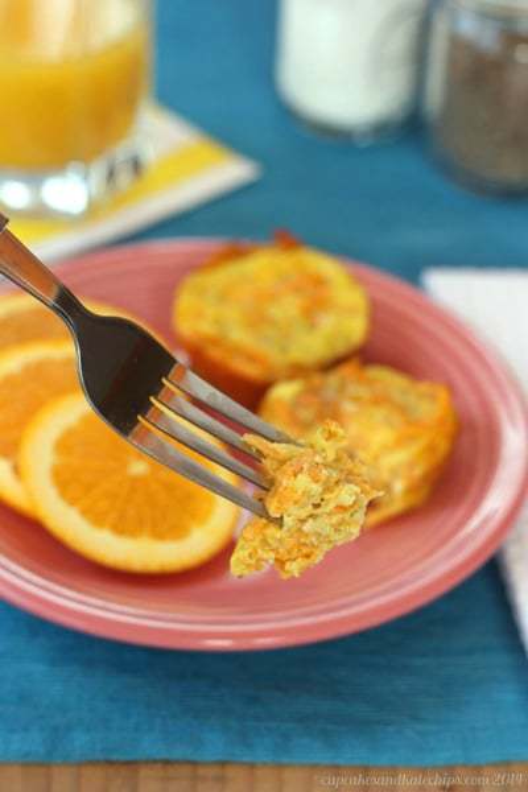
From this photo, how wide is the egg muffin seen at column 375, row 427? approximately 0.057 m
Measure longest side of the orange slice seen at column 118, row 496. approximately 0.068 m
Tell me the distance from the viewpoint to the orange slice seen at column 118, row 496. approximately 0.649 m
